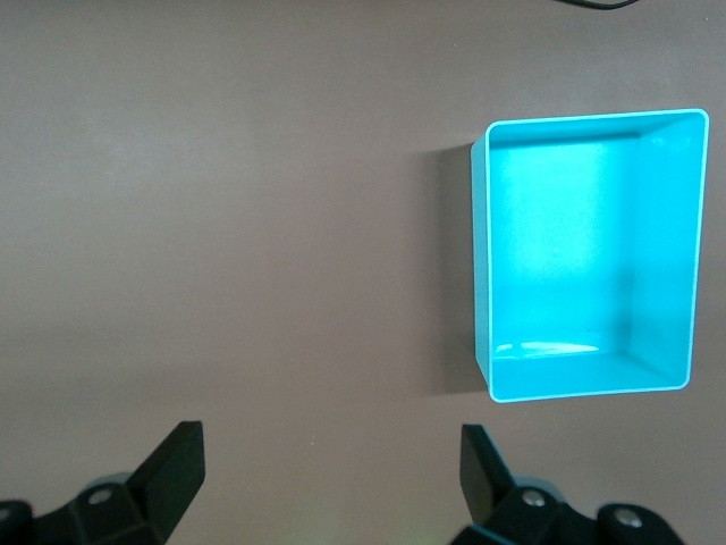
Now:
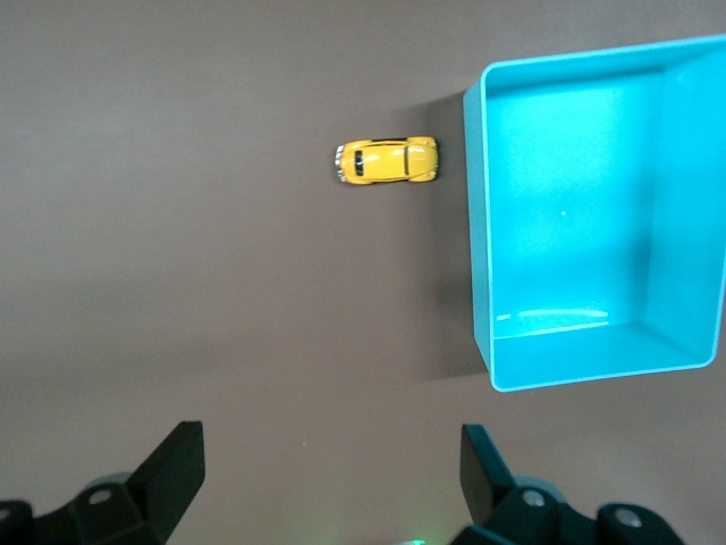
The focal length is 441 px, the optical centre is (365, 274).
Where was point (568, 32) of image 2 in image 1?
[559, 101]
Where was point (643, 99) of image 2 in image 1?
[622, 158]
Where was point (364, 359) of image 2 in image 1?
[374, 375]
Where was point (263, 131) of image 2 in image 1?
[301, 167]
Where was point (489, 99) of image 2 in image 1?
[492, 150]
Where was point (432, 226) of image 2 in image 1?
[441, 256]
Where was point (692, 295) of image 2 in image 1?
[669, 327]
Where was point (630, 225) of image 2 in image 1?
[614, 265]
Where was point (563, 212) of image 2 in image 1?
[555, 252]
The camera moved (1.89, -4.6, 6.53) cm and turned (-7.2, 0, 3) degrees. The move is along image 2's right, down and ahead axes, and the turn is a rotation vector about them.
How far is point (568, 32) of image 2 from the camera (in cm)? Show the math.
Same point in image 1: (559, 101)
Lens distortion: small
Corrected for the turn = (559, 101) rotated by (7.2, 0, -3) degrees = (560, 23)
Shift in y = 23 - 32 = -9 px, too small to triangulate
Depth ≈ 46.0 cm
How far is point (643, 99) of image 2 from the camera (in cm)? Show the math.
Same point in image 1: (622, 158)
Lens distortion: small
Corrected for the turn = (622, 158) rotated by (7.2, 0, -3) degrees = (625, 82)
Shift in x = 625 - 643 = -18 px
Pixels from centre = 625 - 365 = 260 px
Depth = (focal length × move right - pixels from centre × move ahead) / shift = (441 × 1.89 - 260 × 6.53) / (-18) = (833.49 - 1697.8) / (-18) = -864.31 / (-18) = 48.0 cm
